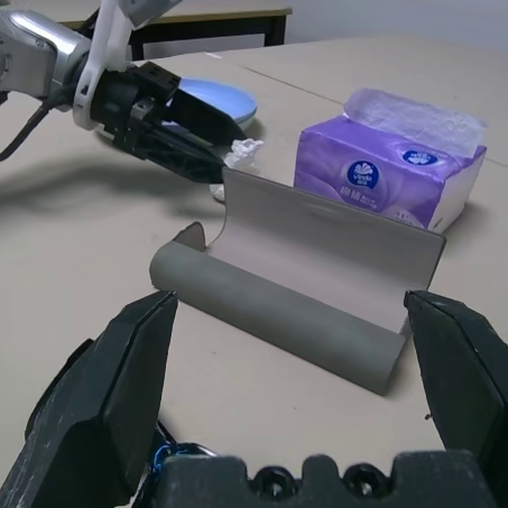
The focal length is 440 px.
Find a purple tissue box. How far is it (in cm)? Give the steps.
Pixel: (352, 163)
Opposite edges: (298, 154), (470, 191)
Size in pixels = √((470 - 298)² + (191 - 154)²) = 176 px
Physical size ≈ 13.8 cm
Distance = focal length × physical size / size in pixels = 440 × 13.8 / 176 = 34.5 cm
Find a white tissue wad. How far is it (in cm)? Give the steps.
Pixel: (451, 131)
Opposite edges: (350, 98), (482, 141)
Size in pixels = √((482 - 350)² + (141 - 98)²) = 139 px
Physical size ≈ 10.6 cm
Distance = focal length × physical size / size in pixels = 440 × 10.6 / 139 = 33.6 cm
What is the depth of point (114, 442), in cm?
8.0
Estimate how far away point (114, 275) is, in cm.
28.7
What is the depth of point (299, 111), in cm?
59.1
